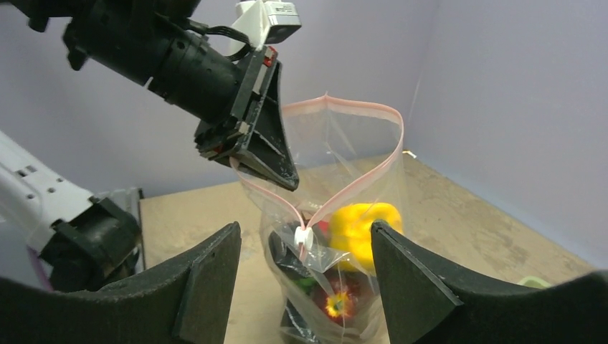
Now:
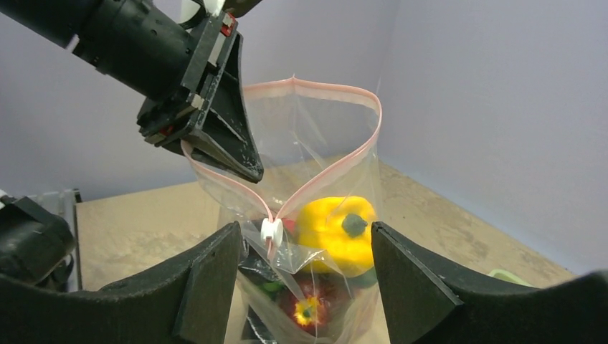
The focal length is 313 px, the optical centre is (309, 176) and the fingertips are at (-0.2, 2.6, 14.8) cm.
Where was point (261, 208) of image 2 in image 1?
[295, 216]
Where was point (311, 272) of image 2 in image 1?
[338, 271]
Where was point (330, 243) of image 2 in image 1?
[358, 246]
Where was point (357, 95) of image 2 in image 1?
[383, 111]
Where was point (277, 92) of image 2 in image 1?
[311, 109]
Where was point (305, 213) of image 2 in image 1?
[337, 218]
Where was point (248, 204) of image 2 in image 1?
[285, 212]
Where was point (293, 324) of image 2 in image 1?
[324, 315]
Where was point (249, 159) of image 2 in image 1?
[286, 171]
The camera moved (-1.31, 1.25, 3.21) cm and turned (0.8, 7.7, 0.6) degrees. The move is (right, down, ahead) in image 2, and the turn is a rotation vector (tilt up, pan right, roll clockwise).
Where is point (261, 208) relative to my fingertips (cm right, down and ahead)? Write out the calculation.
Match in image 1: (295, 216)
Lens distortion: small
Corrected for the turn = (295, 216) rotated by (-0.8, -7.7, -0.6) degrees = (253, 221)
Shift in y = 221 − 208 = 13 px
Pixels from centre = 221 − 176 = 45 px
Depth = (focal length × move down − pixels from centre × move ahead) ÷ shift = (313 × 1.25 − 45 × 3.21) ÷ 13 = (391.25 − 144.45) ÷ 13 = 246.8 ÷ 13 = 19.0 cm
Right of the camera = (x − centre x) × depth ÷ focal length = (261 − 309) × 19.0 ÷ 313 = -2.9 cm
Down from the camera = (y − centre y) × depth ÷ focal length = (208 − 176) × 19.0 ÷ 313 = 1.9 cm
From the fingertips = (right, down, depth) − fingertips = (-2.9, 1.9, 19.0) − (-0.2, 2.6, 14.8) = (-2.7, -0.7, 4.2) cm
Would the fingertips close on that exact spot? no
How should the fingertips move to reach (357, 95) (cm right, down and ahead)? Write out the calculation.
Match in image 1: (383, 111)
Lens distortion: small
Corrected for the turn = (383, 111) rotated by (-0.8, -7.7, -0.6) degrees = (339, 116)
Shift in y = 116 − 95 = 21 px
Pixels from centre = 116 − 176 = -60 px
Depth = (focal length × move down − pixels from centre × move ahead) ÷ shift = (313 × 1.25 − (-60) × 3.21) ÷ 21 = (391.25 − (-192.6)) ÷ 21 = 583.85 ÷ 21 = 27.8 cm
Right of the camera = (x − centre x) × depth ÷ focal length = (357 − 309) × 27.8 ÷ 313 = 4.3 cm
Down from the camera = (y − centre y) × depth ÷ focal length = (95 − 176) × 27.8 ÷ 313 = -7.2 cm
From the fingertips = (right, down, depth) − fingertips = (4.3, -7.2, 27.8) − (-0.2, 2.6, 14.8) = (4.5, -9.8, 13.0) cm
Would the fingertips close on that exact spot? no
